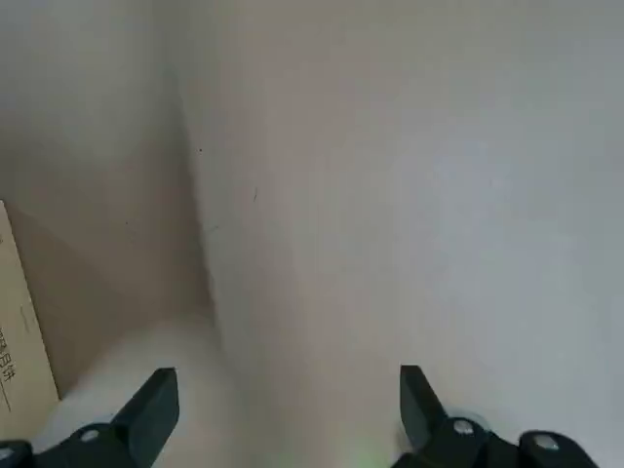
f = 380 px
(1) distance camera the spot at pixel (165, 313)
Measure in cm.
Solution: Roughly 59.1 cm.
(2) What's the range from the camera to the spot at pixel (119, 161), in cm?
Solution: Roughly 53.2 cm.
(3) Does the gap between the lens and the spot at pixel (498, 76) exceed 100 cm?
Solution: No.
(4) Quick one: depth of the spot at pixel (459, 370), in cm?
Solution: Roughly 64.6 cm.
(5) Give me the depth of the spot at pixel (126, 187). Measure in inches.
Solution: Roughly 21.3 in.
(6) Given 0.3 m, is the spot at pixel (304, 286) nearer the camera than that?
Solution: No.
